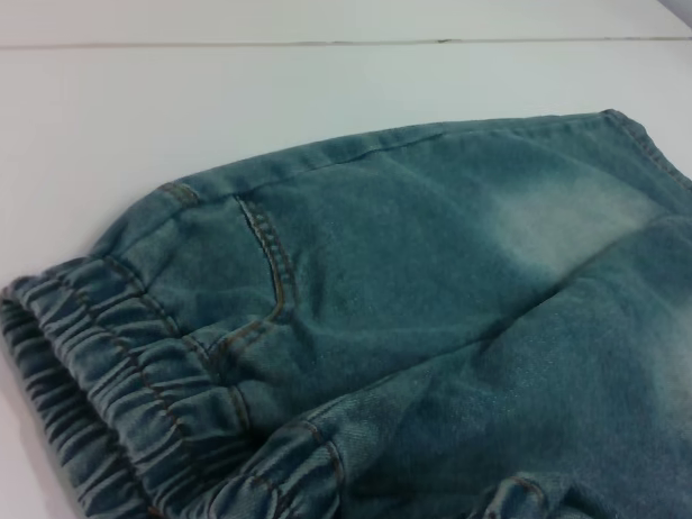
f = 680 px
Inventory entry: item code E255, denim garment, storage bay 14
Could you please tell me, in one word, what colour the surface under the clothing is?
White
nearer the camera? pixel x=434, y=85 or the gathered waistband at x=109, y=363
the gathered waistband at x=109, y=363
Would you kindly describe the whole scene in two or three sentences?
A pair of blue denim bottoms with an elasticated waistband lies loosely folded on a pale, smooth surface. A curved pocket with brown stitching is visible near the waistband, and the fabric has faded patches. A thin dark line runs across the pale surface behind the garment.
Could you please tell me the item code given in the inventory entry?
E255
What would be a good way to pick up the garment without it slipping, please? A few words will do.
Pinch a fold of fabric firmly
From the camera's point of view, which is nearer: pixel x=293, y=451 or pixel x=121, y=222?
pixel x=293, y=451
